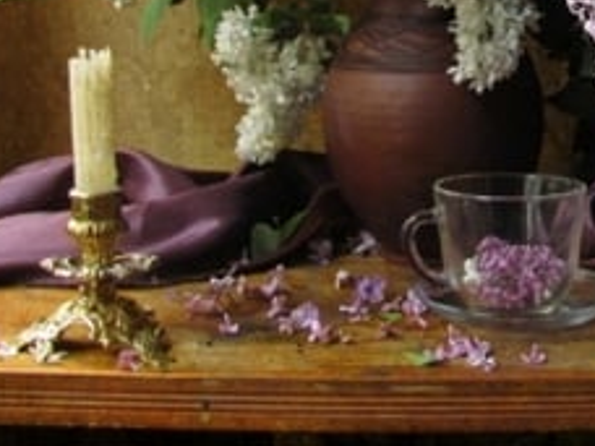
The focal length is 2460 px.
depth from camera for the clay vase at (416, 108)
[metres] ~1.618 m.
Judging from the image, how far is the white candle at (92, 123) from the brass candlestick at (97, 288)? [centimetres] ~10.4 cm.
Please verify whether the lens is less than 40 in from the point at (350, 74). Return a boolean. False
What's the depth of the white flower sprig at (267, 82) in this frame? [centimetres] ~170.3 cm.
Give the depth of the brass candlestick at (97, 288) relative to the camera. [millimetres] ~1507 mm.
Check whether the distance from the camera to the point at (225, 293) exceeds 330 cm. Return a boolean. False
